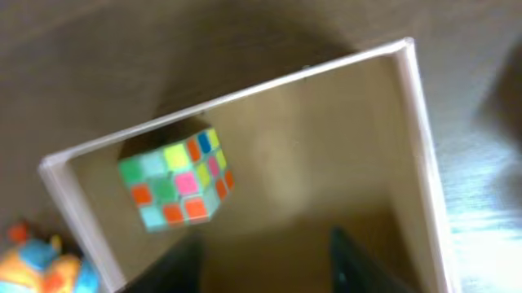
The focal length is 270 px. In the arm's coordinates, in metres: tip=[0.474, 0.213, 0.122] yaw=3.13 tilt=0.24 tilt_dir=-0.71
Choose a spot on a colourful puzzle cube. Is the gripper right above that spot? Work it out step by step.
Colourful puzzle cube: pixel (178, 178)
Spot straight below the gripper: (289, 146)
Error right in the image ≈ -0.070 m
Error up in the image ≈ -0.011 m
Image right, in the arm's axes = (cos(yaw), sin(yaw)) = (cos(3.13), sin(3.13)) = (-1.000, 0.012)
Image up, in the arm's axes = (-sin(yaw), cos(yaw)) = (-0.012, -1.000)
Move = error right · image right + error up · image up = -0.070 · (-1.000, 0.012) + (-0.011) · (-0.012, -1.000) = (0.070, 0.010) m
Goal = tip + move = (0.474, 0.213) + (0.070, 0.010) = (0.544, 0.223) m
Length of the move = √(0.070² + 0.010²) = 0.071 m
Lined up (within 0.02 m)? 0.071 ≥ 0.02, so no
